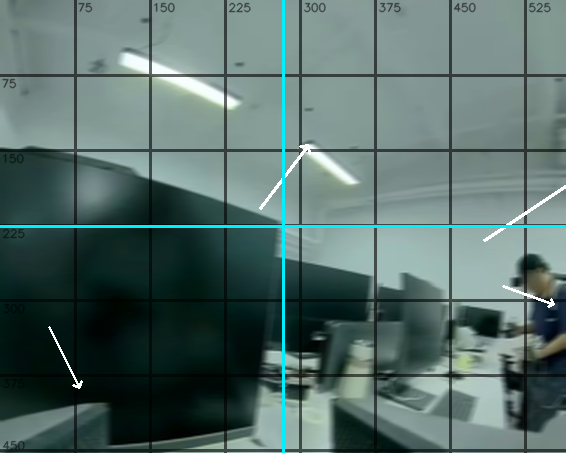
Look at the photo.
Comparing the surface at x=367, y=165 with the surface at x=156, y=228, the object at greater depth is the surface at x=367, y=165.
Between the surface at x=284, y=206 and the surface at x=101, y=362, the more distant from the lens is the surface at x=284, y=206.
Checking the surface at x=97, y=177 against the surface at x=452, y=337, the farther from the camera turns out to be the surface at x=452, y=337.
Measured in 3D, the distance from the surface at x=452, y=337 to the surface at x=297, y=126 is 322 centimetres.
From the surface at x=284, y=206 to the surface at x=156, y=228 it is 438 centimetres.
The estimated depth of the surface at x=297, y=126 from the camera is 357 centimetres.
